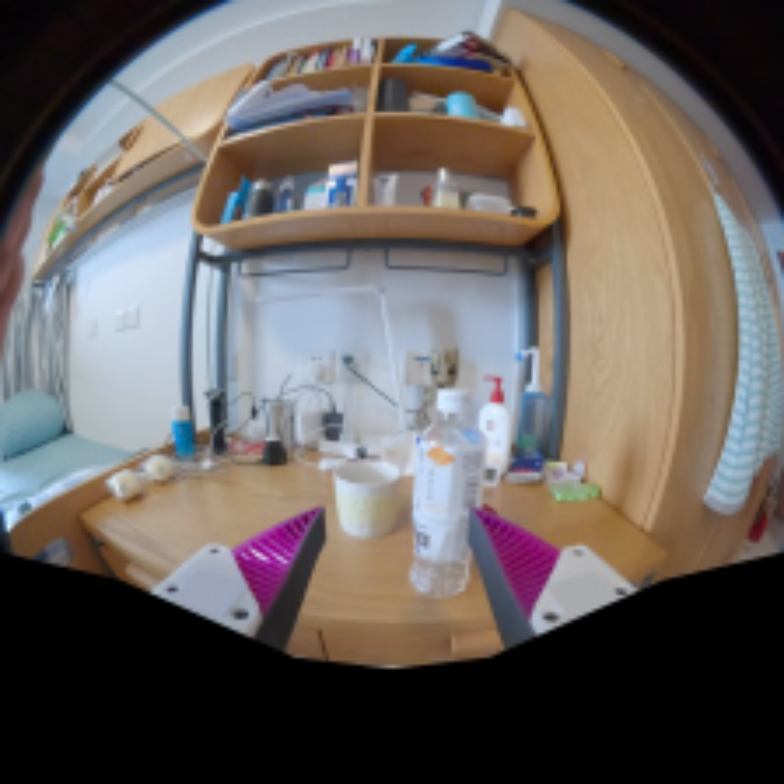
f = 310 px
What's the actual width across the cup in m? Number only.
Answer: 0.079
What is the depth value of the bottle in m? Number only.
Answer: 0.228
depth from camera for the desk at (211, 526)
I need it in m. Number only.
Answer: 0.347
